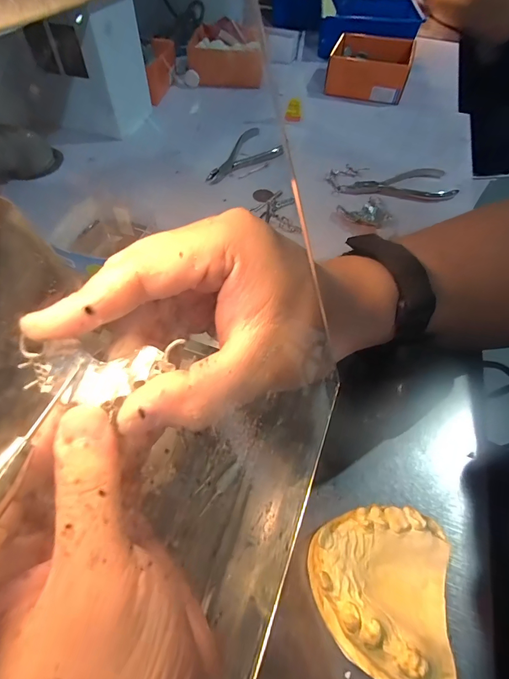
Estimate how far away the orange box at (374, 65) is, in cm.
57.2
